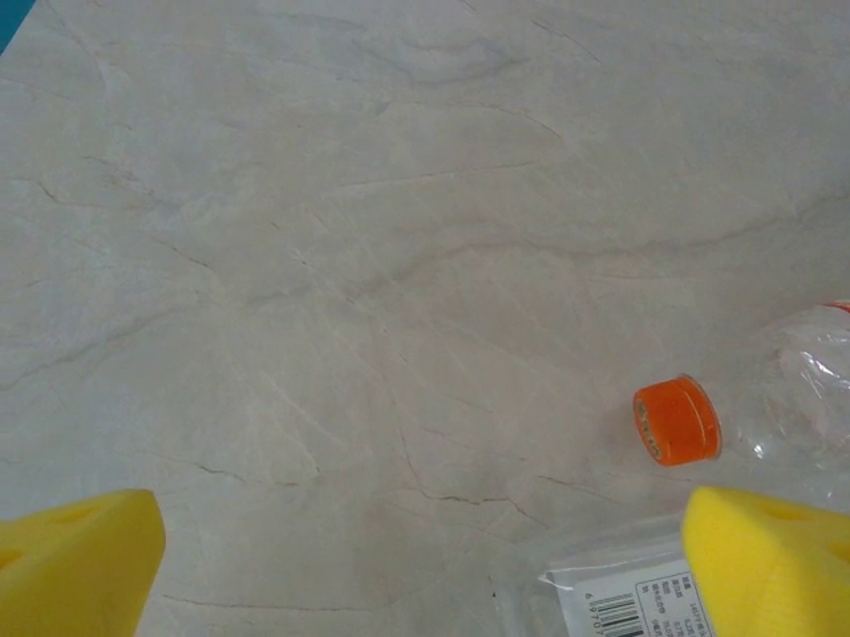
If the orange cap at (678, 421) were pushed sideways toward the image's middle, would it go left or right?
Answer:
left
Would a gripper nudging the bottle at (772, 401) straight to the image's vertical midline push it right or left?
Answer:
left
